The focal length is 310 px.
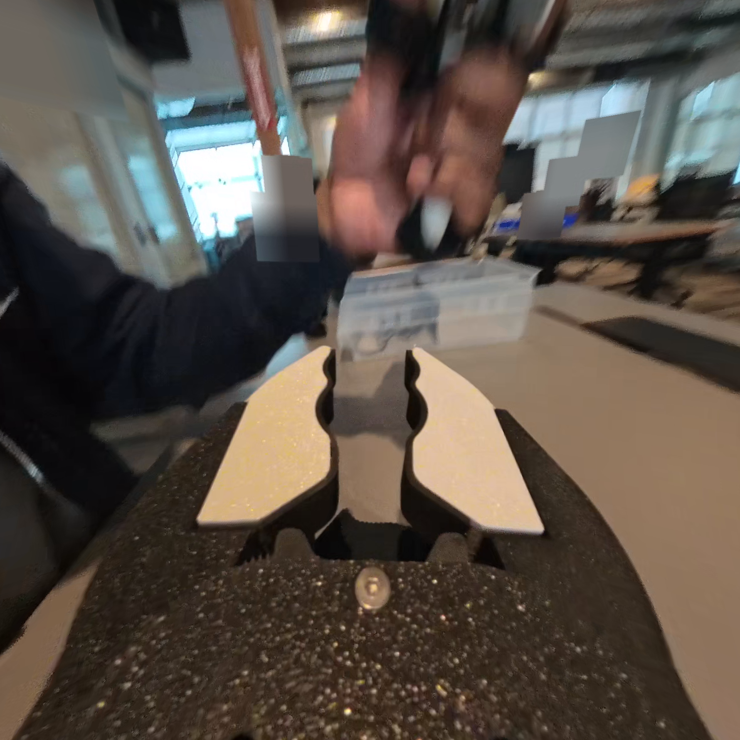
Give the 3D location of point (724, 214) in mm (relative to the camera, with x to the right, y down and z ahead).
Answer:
(4781, -2101, 4184)

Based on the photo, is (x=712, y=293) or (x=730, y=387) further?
(x=712, y=293)

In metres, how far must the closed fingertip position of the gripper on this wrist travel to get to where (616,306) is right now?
0.625

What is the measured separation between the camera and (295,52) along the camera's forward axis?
3594 mm

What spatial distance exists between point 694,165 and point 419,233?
182.49 inches

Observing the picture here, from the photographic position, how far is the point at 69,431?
0.243 metres

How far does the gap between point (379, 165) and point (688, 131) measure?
25.062ft

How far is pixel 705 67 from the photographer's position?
4575 millimetres

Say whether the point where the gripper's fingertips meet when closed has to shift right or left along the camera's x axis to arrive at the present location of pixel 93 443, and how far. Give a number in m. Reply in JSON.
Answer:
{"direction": "left", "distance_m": 0.237}

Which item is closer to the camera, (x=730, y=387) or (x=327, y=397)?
(x=327, y=397)

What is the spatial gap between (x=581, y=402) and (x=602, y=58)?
6.871 m

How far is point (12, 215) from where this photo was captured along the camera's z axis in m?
0.224

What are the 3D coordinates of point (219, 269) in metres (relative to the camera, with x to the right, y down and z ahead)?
(-0.132, -0.088, 0.273)

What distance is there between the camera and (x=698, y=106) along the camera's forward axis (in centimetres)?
468.1

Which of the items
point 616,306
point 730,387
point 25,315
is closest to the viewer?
point 25,315

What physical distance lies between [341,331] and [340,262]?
0.753 feet

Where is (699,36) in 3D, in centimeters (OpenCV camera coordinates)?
(454.0, -459.3, 427.5)

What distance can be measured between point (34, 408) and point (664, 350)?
25.36 inches

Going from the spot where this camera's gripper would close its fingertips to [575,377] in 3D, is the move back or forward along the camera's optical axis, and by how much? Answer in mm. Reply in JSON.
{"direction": "forward", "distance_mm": 223}

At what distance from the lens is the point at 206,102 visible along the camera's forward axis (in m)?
3.700

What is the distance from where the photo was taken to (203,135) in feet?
13.328

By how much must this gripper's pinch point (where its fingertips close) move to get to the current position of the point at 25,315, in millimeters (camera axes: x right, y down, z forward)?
(-258, -32, 87)

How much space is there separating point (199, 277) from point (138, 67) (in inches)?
174.45

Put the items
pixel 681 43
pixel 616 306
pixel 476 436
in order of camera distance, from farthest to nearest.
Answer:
pixel 681 43, pixel 616 306, pixel 476 436

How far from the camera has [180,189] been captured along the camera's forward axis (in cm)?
353.6

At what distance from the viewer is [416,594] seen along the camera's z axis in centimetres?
4.9

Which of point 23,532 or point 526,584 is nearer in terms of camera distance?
point 526,584
